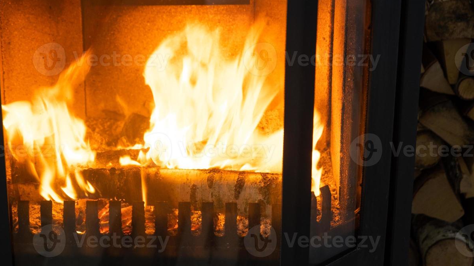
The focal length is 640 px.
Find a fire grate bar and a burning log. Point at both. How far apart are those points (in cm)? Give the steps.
Fire grate bar: pixel (163, 221), depth: about 68.8 cm
Burning log: pixel (178, 185), depth: about 70.3 cm
Difference across the image: about 3.9 cm
Depth difference = 70.3 - 68.8 = 1.5 cm
Total distance = sqrt(difference across the image^2 + depth difference^2) = sqrt(3.9^2 + 1.5^2) = 4.2 cm
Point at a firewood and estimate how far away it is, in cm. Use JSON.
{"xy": [436, 196], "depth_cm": 86.5}
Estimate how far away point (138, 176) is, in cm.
70.2
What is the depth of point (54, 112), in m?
0.731
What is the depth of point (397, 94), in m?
0.725
